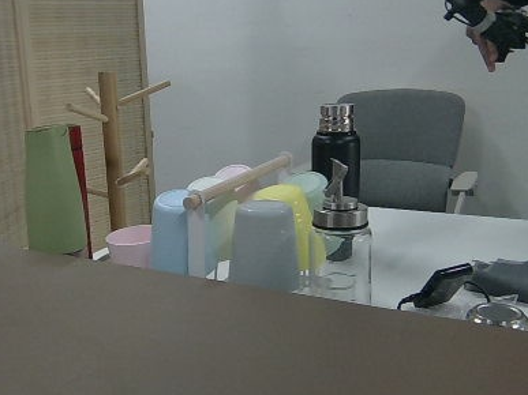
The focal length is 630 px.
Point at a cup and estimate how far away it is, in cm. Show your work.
Location: (264, 241)
Endpoints: (234, 240), (296, 247)
Apparent size = √((296 − 234)² + (247 − 240)²) = 62 px
Actual size ≈ 6.1 cm
Depth = focal length × actual size / apparent size = 630 × 6.1 / 62 = 62.0 cm
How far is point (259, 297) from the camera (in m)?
0.552
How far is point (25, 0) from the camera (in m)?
1.597
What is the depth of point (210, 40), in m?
2.634
